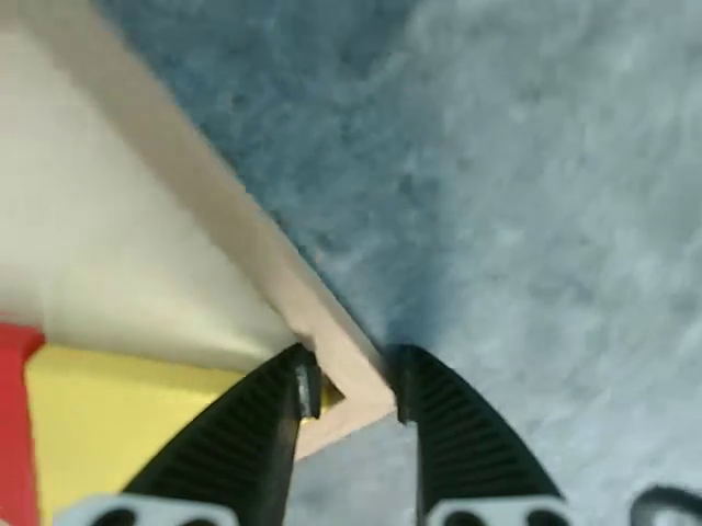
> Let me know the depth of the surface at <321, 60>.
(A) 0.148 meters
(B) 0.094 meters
(B) 0.094 meters
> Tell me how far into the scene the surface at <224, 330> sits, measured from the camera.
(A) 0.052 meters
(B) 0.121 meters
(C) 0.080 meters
(B) 0.121 meters
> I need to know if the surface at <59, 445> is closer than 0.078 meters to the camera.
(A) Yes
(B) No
(B) No
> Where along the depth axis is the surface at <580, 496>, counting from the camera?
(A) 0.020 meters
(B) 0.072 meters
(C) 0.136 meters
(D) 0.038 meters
(C) 0.136 meters
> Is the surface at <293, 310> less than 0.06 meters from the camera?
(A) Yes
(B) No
(B) No
